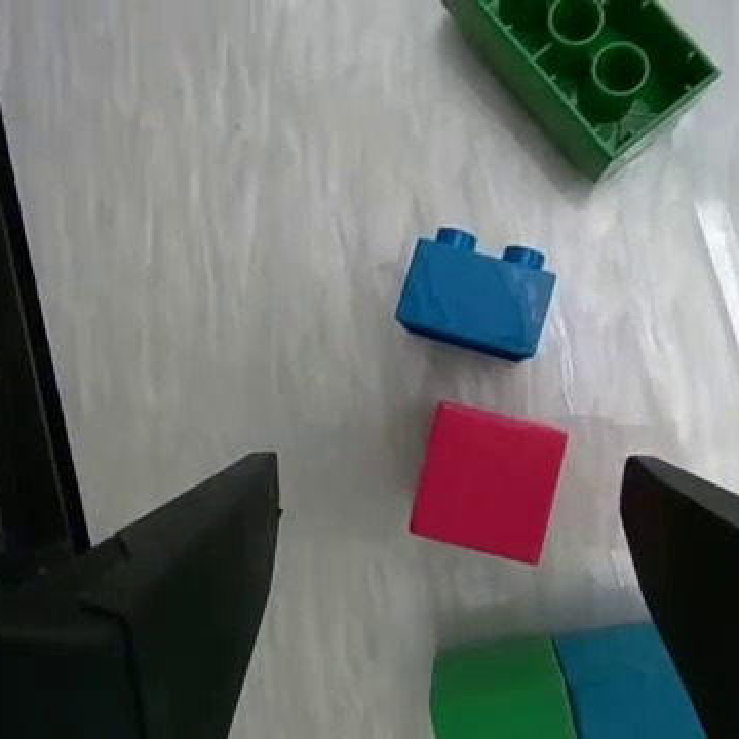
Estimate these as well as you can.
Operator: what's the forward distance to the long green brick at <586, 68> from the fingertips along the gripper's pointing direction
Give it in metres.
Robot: ~0.078 metres.
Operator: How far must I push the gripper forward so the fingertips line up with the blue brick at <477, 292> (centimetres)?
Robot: ~4.5 centimetres.
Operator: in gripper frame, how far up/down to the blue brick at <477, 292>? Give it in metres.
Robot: 0.021 metres up.
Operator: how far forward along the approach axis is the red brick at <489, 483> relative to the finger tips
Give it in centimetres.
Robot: ~3.1 centimetres.
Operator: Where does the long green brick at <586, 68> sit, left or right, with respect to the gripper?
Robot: Right.
